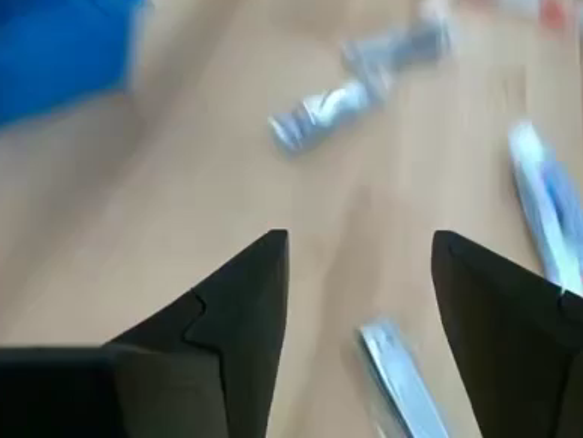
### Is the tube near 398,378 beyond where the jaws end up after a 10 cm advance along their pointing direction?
No

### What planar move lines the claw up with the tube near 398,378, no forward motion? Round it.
Right: 2 cm; down: 9 cm

